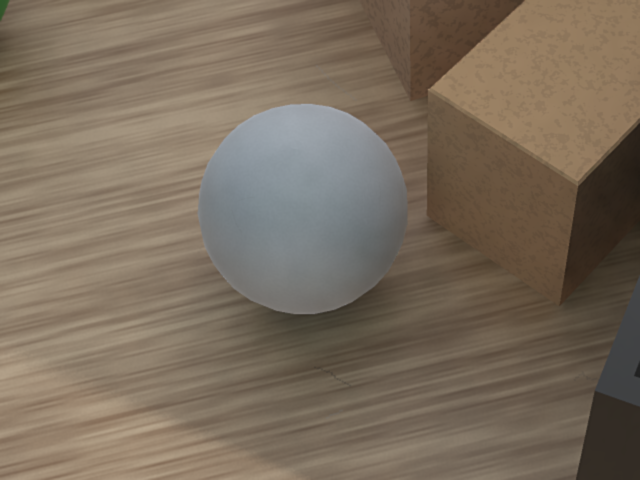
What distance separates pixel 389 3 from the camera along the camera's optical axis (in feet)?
1.69

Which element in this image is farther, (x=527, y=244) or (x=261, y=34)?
(x=261, y=34)

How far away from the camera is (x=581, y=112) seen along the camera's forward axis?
1.440ft

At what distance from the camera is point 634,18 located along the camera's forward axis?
0.46m

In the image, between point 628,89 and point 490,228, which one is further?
point 490,228

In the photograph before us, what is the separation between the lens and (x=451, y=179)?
47.4 centimetres

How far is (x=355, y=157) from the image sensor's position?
442 millimetres

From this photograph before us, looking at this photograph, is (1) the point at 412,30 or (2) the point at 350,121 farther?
(1) the point at 412,30

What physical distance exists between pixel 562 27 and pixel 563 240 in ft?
0.22

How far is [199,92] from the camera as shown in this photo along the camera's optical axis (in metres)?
0.54

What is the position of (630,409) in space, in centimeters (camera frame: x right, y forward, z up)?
(7.0, 32.9, -3.8)

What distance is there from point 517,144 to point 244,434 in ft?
0.41

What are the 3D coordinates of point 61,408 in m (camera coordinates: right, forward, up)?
(-0.083, 0.470, -0.054)

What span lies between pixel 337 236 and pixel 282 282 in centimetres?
2.3

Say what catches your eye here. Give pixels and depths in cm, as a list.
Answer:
- ball [303,208]: 43.4 cm

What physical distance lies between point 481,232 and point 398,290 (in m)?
0.03

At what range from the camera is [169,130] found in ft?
1.74

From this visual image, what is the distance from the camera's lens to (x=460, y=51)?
0.52 metres
